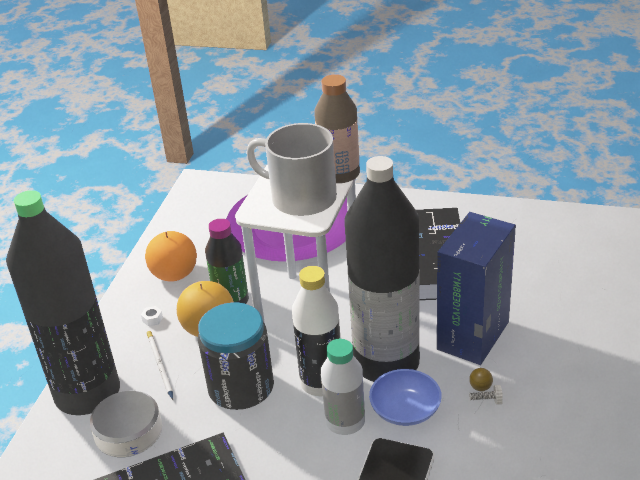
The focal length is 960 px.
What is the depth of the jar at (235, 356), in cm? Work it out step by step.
Actual size ≈ 13.5 cm
Edges: (226, 303), (244, 408)
Size in pixels = √((244 − 226)² + (408 − 303)²) = 107 px
Distance = focal length × actual size ÷ size in pixels = 960 × 13.5 ÷ 107 = 121.1 cm
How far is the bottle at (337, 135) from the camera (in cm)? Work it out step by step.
Actual size ≈ 14.0 cm
Edges: (332, 75), (341, 182)
Size in pixels = √((341 − 332)² + (182 − 75)²) = 107 px
Distance = focal length × actual size ÷ size in pixels = 960 × 14.0 ÷ 107 = 125.6 cm
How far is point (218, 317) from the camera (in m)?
1.193
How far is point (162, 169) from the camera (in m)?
2.939
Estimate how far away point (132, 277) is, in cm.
145.0
